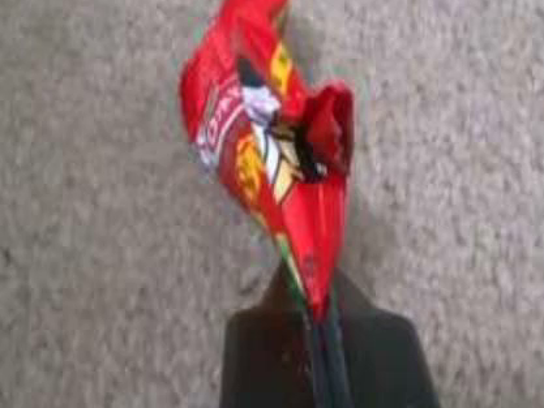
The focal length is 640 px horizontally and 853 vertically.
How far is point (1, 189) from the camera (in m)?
0.141
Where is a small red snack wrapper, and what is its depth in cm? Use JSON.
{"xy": [274, 136], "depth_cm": 12.4}
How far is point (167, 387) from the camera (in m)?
0.126
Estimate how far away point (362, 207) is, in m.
0.140
